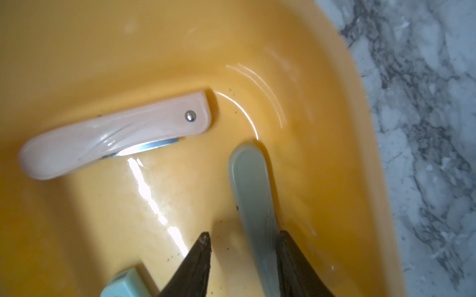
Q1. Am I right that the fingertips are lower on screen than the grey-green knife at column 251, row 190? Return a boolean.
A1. true

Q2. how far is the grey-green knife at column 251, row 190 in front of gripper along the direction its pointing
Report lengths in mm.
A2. approx. 14mm

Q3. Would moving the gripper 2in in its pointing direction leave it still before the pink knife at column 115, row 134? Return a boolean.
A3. false

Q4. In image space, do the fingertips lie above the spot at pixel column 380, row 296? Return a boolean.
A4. true

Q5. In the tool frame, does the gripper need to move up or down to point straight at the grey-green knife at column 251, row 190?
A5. up

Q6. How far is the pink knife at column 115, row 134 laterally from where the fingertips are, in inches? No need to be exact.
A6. left: 3in

